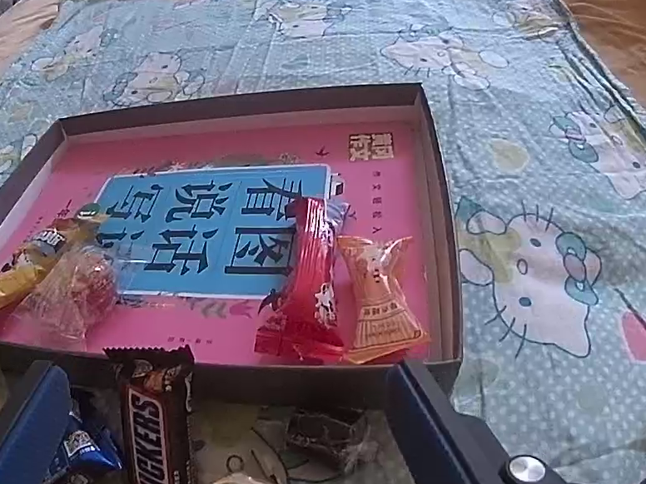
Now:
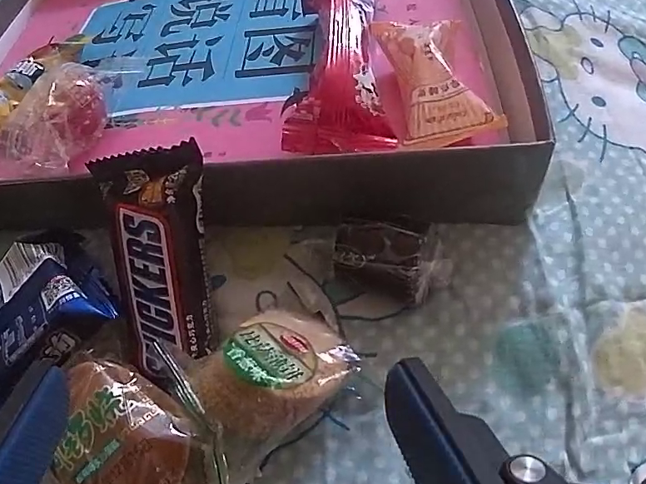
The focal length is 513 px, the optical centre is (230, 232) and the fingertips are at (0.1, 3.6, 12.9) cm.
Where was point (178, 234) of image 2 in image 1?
[172, 413]
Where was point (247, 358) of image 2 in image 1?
out of view
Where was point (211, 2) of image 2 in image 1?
[210, 192]
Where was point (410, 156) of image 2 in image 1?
[349, 369]
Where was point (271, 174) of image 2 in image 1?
[245, 372]
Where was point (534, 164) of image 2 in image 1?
[444, 376]
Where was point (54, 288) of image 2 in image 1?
[75, 440]
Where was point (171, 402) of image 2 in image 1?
out of view
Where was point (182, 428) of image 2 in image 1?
out of view
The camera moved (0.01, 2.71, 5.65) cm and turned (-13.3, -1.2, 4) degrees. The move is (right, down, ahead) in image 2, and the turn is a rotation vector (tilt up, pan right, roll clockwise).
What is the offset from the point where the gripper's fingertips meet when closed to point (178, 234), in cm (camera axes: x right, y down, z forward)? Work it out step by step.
Match in image 1: (172, 413)
Lens distortion: too large to triangulate
Estimated depth ~ 15.6 cm
Right of the camera = (x - centre x) * depth / focal length = (178 - 230) * 15.6 / 513 = -1.6 cm
Down from the camera = (y - centre y) * depth / focal length = (234 - 232) * 15.6 / 513 = 0.1 cm
From the fingertips = (right, down, depth) - fingertips = (-1.6, 0.1, 15.6) - (0.1, 3.6, 12.9) = (-1.7, -3.5, 2.7) cm
Between the fingers? no
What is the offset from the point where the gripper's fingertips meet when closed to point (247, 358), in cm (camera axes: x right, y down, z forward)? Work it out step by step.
Match in image 1: out of view, so can't triangulate
Estimated depth ~ 13.2 cm
Right of the camera = (x - centre x) * depth / focal length = (247 - 230) * 13.2 / 513 = 0.4 cm
Down from the camera = (y - centre y) * depth / focal length = (358 - 232) * 13.2 / 513 = 3.2 cm
From the fingertips = (right, down, depth) - fingertips = (0.4, 3.2, 13.2) - (0.1, 3.6, 12.9) = (0.3, -0.4, 0.3) cm
Between the fingers? yes
